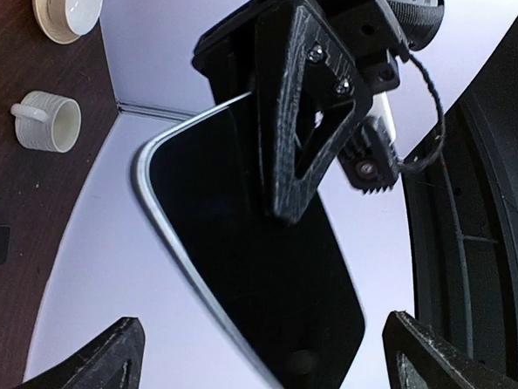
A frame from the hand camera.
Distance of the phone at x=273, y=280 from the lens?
9.6 cm, roughly.
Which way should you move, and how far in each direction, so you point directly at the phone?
The move is 0.3 cm to the right and 1.7 cm up.
